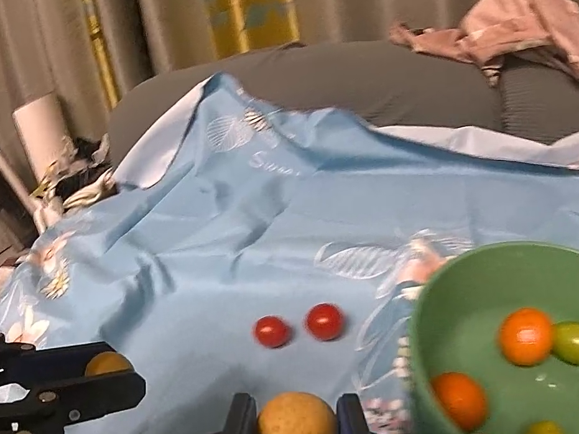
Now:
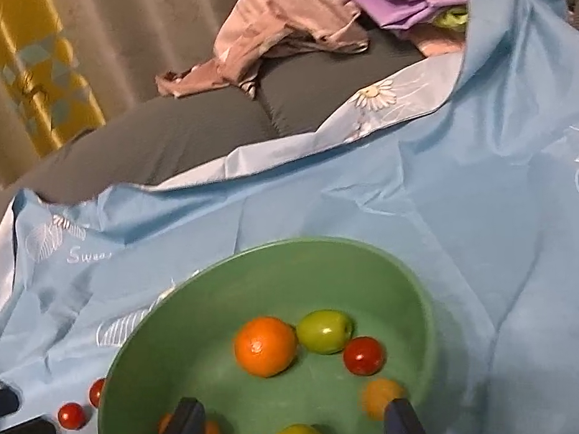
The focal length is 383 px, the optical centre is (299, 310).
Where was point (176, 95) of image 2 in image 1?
[415, 49]
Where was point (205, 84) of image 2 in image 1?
[450, 52]
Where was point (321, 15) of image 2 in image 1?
out of view
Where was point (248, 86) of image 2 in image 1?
[492, 72]
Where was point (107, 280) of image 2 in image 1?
[311, 199]
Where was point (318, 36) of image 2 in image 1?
[571, 59]
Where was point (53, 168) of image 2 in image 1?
[262, 65]
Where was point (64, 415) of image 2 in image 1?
[265, 328]
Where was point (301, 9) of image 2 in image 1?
[565, 28]
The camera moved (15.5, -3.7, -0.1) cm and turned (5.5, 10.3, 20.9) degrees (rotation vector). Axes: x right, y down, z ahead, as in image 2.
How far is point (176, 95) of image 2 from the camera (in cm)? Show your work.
Same point in image 1: (415, 49)
Lens distortion: too large to triangulate
Estimated depth: about 55.7 cm
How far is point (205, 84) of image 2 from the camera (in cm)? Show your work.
Same point in image 1: (450, 52)
Lens distortion: too large to triangulate
Estimated depth: about 54.5 cm
